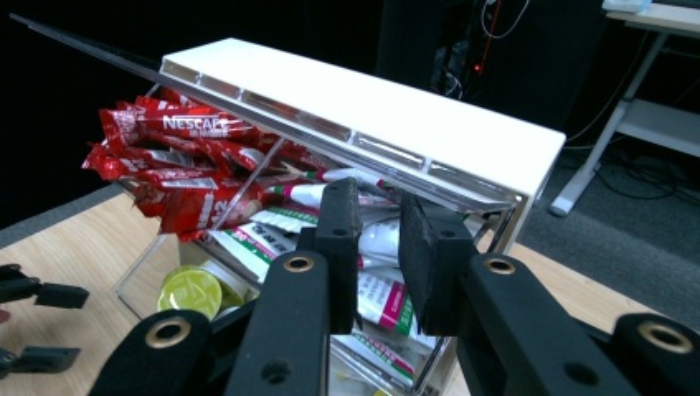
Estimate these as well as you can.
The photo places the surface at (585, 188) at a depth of 1.53 meters.
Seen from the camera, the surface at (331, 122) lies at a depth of 0.19 meters.
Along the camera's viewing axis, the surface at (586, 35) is 1.21 meters out.
